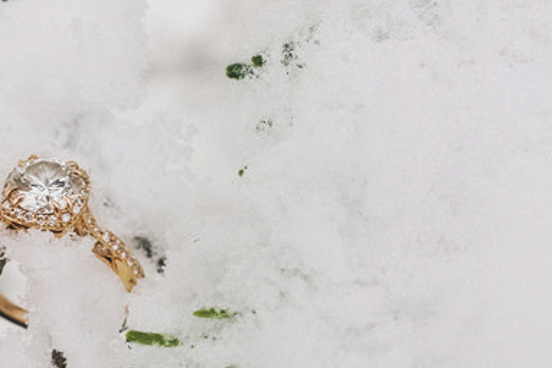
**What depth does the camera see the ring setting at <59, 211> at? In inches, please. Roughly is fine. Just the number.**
3

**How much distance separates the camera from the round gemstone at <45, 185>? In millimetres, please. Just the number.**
88

